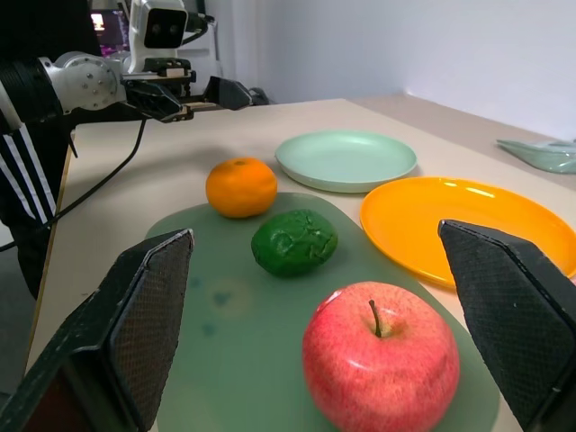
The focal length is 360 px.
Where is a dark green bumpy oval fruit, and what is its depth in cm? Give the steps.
Pixel: (294, 242)
Edge pixels: (256, 261), (330, 224)
Size in pixels = √((330 − 256)² + (261 − 224)²) = 83 px
True size ≈ 6.5 cm
Depth = focal length × true size / size in pixels = 360 × 6.5 / 83 = 28.2 cm
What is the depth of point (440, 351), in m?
0.16
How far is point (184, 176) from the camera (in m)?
0.47
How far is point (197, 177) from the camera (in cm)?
47.1
